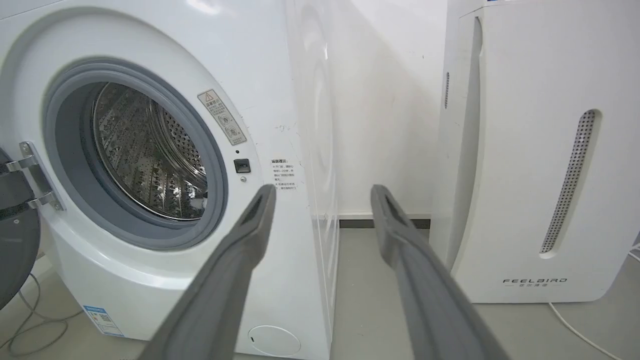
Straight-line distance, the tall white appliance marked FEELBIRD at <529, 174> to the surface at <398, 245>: 0.53 metres.
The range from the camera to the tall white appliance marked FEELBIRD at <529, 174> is 0.46 metres.
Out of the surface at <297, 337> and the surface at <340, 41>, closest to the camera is the surface at <297, 337>.
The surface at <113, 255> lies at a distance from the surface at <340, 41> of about 0.79 metres.
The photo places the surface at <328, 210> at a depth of 0.61 metres.
